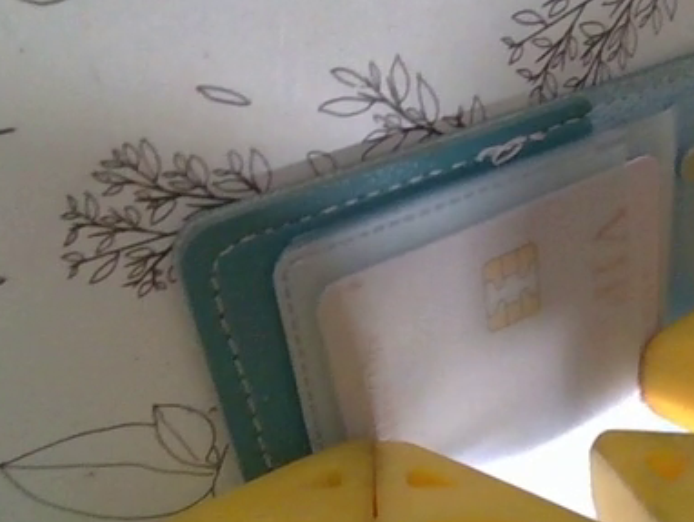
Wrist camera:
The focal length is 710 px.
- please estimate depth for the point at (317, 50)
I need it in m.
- 0.08m
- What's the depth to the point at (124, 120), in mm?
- 72mm
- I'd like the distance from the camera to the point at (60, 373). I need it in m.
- 0.08m
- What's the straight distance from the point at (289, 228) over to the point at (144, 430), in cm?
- 3cm
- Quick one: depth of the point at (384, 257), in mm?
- 86mm
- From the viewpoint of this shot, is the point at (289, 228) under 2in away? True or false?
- false
